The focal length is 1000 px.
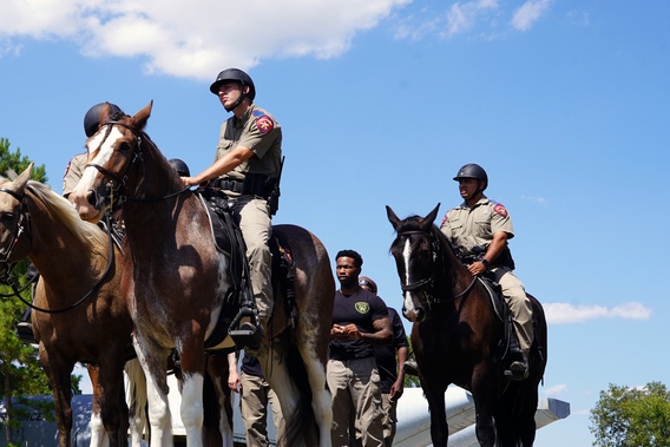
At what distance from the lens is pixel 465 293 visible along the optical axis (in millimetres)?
10613

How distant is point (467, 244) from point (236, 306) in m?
3.74

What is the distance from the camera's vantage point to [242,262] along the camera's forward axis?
903cm

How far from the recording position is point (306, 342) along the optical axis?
10.1m

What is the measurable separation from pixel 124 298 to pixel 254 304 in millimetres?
1744

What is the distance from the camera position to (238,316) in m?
8.67

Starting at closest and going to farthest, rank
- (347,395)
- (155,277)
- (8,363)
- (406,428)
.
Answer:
(155,277)
(347,395)
(406,428)
(8,363)

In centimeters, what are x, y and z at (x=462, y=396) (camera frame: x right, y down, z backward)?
(321, 437, -2531)

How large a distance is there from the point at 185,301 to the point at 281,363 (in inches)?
82.7

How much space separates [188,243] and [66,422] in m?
3.15

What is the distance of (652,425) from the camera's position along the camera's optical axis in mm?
81169

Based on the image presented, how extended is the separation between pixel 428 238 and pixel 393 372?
3541 millimetres

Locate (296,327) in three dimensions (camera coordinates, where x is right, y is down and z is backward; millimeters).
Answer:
(-389, 1052, -10072)

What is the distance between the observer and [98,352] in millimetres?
10018

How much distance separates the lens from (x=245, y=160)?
9.45 meters

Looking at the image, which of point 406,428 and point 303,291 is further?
point 406,428

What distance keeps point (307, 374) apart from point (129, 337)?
1893 millimetres

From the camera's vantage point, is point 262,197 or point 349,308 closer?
point 262,197

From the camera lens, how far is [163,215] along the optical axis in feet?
28.5

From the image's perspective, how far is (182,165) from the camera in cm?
1286

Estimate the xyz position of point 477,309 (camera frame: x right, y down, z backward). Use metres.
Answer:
(1.49, 0.91, -10.63)

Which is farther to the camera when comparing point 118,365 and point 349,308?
point 349,308

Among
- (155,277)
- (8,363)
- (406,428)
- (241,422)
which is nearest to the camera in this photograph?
(155,277)
